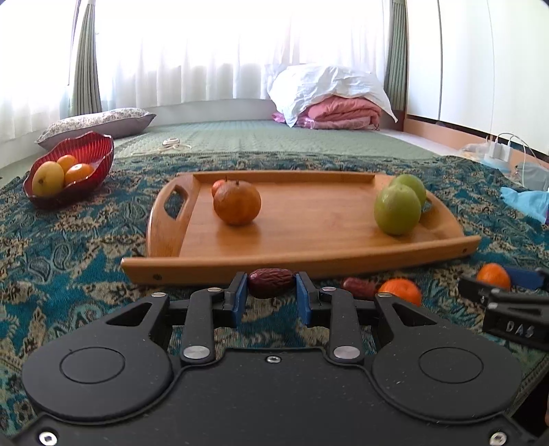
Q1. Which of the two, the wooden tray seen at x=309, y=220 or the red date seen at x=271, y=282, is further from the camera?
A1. wooden tray

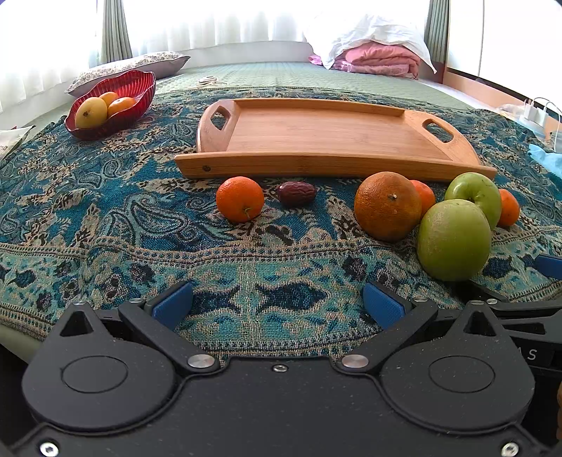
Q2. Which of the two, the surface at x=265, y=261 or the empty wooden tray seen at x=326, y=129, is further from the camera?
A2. empty wooden tray seen at x=326, y=129

